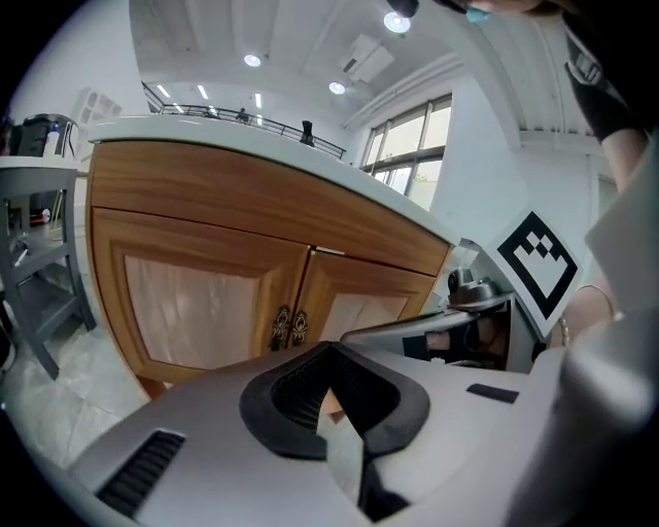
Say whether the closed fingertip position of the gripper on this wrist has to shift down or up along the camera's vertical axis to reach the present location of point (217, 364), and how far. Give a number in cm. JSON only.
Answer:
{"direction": "down", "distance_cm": 9.9}

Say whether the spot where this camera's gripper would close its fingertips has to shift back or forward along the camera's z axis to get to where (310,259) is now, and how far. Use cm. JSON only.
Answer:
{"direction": "forward", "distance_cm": 6.4}

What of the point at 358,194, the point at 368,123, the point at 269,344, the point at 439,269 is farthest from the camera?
the point at 368,123

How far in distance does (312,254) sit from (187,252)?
0.434ft

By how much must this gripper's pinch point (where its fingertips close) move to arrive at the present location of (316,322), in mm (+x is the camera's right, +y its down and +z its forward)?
(-24, 28, 104)

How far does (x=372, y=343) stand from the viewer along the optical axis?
0.354 ft

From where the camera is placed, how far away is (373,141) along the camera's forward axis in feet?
14.604

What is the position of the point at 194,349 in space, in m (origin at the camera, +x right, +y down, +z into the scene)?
(-0.191, 0.119, 0.165)

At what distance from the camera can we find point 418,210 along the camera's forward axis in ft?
0.650

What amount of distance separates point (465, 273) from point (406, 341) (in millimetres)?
86

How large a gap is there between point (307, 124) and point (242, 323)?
0.488m

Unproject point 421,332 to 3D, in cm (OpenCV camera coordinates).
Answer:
(6.3, 4.6, 9.2)

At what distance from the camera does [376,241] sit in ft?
0.643

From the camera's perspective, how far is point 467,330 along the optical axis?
0.077 metres

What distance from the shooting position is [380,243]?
199 millimetres

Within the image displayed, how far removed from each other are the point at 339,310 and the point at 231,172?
8.28 inches

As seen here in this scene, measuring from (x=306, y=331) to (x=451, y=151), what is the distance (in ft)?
11.268

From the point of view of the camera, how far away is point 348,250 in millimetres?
187

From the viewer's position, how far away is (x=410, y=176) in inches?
119.96

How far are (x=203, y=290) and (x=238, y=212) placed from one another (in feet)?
0.315

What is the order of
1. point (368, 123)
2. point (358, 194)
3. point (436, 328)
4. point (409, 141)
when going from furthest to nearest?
point (368, 123), point (409, 141), point (358, 194), point (436, 328)

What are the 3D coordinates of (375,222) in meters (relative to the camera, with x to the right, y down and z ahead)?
(0.059, -0.054, 0.185)

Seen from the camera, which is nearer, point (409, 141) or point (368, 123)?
point (409, 141)

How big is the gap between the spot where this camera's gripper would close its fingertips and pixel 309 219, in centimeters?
11.5

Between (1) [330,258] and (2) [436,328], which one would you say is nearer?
(2) [436,328]

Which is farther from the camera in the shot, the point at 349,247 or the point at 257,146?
the point at 349,247

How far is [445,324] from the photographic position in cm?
8.7
